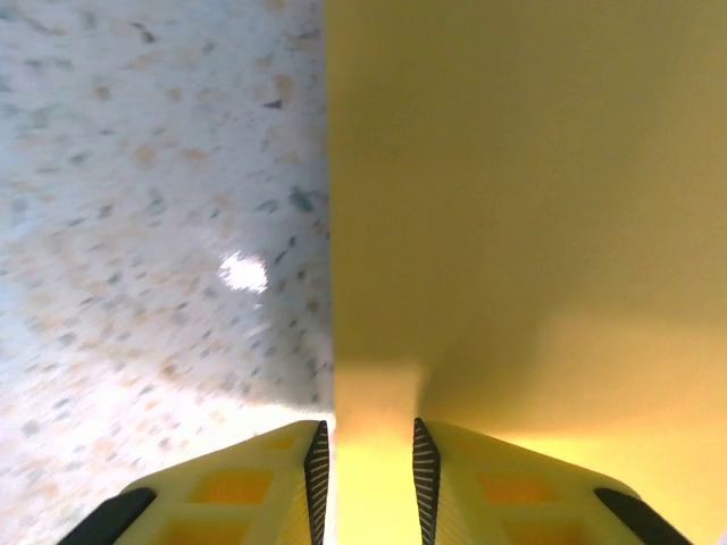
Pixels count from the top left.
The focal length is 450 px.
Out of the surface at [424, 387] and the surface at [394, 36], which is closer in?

The surface at [394, 36].

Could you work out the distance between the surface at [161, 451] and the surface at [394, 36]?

108 mm.

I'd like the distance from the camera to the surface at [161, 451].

112 mm.

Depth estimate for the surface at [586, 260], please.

79 mm.

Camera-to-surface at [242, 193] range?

78 mm.

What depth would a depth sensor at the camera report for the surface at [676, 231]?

75 mm.

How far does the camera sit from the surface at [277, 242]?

82 mm.

